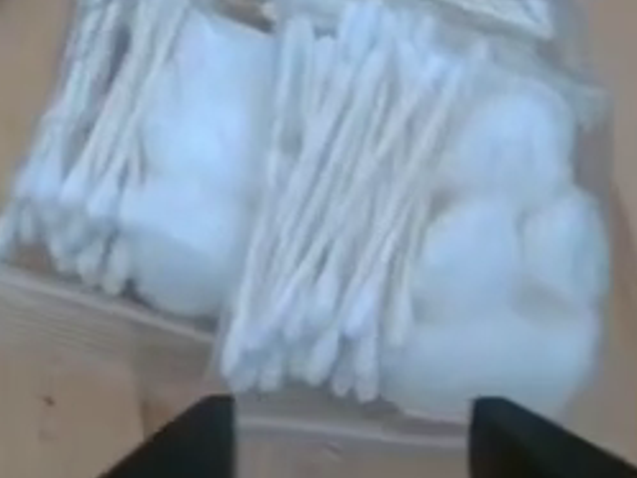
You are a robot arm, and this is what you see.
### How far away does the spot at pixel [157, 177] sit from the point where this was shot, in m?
Looks like 0.165 metres.

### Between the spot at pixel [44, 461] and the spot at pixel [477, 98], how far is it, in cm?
My estimate is 11.8 centimetres.

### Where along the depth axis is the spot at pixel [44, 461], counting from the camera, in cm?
About 15.8 centimetres from the camera.

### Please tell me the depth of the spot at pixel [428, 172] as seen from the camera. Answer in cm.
I'd say 16.8 centimetres.

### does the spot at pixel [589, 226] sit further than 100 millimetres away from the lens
Yes

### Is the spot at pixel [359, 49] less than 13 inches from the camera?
Yes

